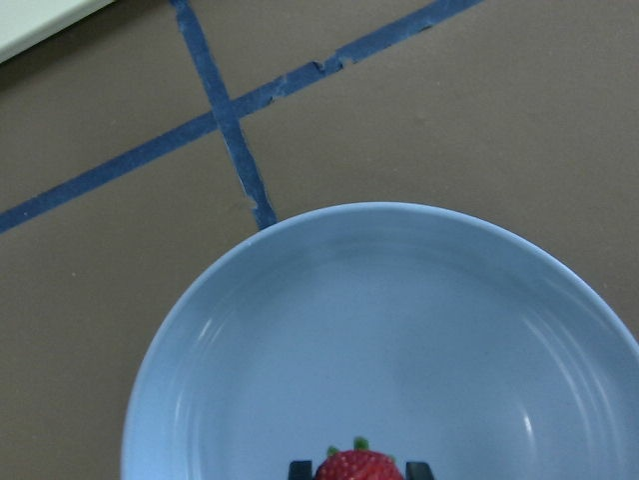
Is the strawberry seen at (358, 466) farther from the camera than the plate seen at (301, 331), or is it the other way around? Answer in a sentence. I'd go with the plate.
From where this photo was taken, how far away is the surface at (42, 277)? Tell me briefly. 22 cm, roughly.
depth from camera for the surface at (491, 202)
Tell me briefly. Estimated at 19 cm.
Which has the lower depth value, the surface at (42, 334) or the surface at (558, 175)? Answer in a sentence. The nearer one is the surface at (558, 175).
